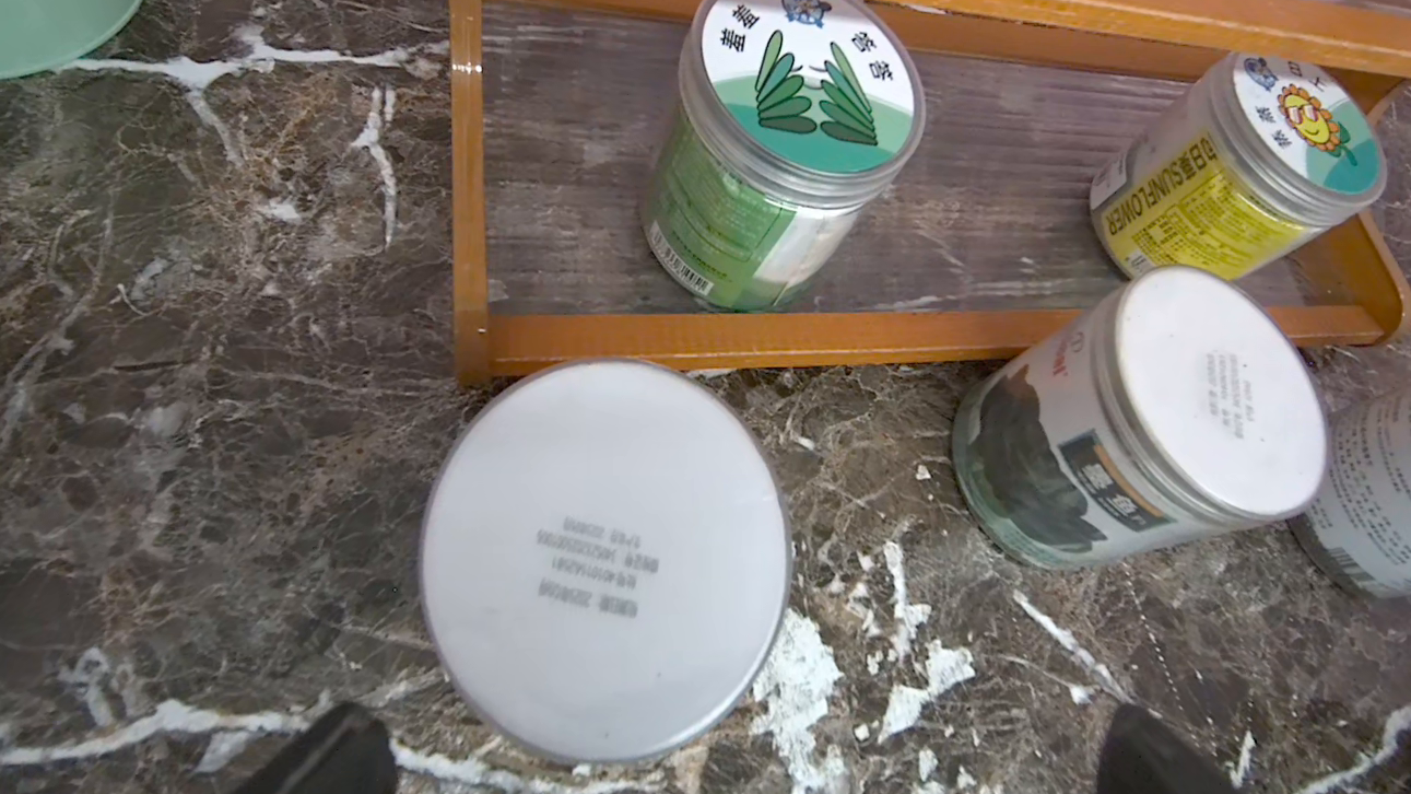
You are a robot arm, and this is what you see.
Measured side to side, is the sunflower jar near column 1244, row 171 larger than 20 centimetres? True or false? false
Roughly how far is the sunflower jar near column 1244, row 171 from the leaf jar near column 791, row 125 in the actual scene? 21.2 centimetres
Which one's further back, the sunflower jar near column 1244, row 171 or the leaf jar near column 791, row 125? the sunflower jar
